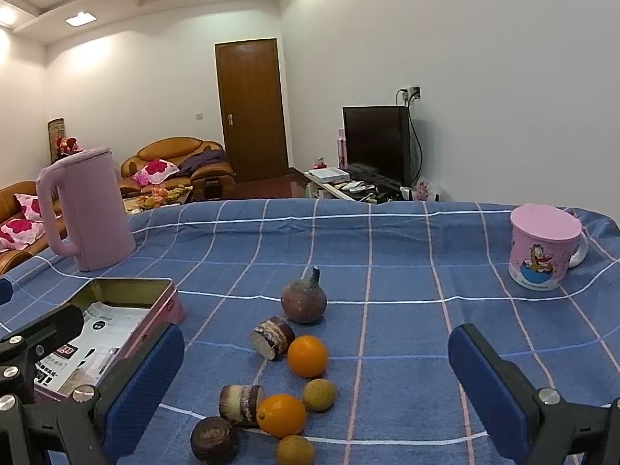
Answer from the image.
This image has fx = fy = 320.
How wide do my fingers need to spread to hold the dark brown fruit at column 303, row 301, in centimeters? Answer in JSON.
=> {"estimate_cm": 4.7}
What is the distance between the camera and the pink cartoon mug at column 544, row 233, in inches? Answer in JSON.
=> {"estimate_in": 12.3}
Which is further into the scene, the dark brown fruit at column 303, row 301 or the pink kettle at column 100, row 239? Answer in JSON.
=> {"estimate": "pink kettle"}
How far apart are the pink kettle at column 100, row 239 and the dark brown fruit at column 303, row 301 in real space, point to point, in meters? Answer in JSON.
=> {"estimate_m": 0.426}
